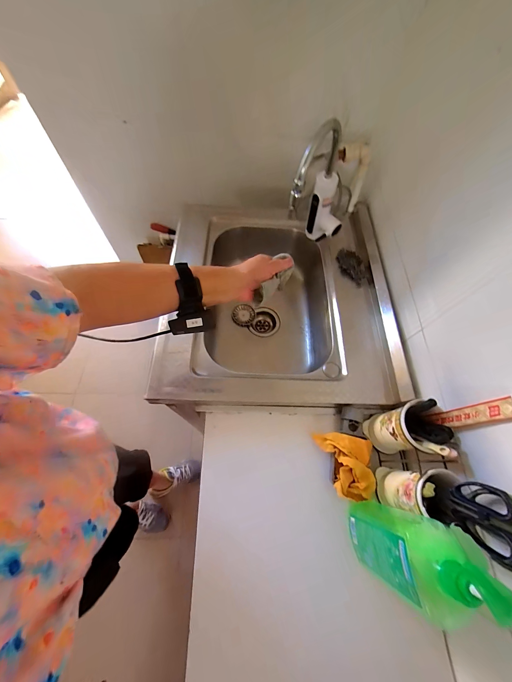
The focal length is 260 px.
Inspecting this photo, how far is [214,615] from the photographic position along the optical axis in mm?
742

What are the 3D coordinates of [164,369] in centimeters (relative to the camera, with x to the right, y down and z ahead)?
(-19.3, 6.0, 54.5)

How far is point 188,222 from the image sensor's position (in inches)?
28.63

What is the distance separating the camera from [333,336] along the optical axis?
64.0cm

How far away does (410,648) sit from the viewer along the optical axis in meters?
0.540

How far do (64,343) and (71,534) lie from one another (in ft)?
0.613

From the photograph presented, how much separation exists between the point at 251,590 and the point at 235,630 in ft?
0.292

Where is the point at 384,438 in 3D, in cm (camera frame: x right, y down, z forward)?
(25.1, 19.0, 50.6)

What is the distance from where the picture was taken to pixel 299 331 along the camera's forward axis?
789 millimetres

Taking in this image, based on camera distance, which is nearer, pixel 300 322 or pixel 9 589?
pixel 9 589

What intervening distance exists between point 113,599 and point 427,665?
100.8 cm

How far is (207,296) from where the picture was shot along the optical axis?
1.354ft

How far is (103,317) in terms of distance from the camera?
359 millimetres

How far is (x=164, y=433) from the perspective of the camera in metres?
1.129

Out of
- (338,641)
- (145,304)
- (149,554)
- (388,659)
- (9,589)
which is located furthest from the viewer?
(149,554)

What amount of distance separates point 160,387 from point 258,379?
20.3cm

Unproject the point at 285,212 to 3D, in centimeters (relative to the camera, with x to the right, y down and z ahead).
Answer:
(9.5, -40.8, 81.8)

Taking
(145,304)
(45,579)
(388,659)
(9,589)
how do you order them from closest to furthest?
(9,589), (45,579), (145,304), (388,659)

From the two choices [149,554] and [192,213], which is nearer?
[192,213]

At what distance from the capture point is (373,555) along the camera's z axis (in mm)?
406

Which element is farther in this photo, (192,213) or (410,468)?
(192,213)

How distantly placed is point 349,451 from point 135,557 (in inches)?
40.51

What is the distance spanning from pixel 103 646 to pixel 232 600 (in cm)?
54.4
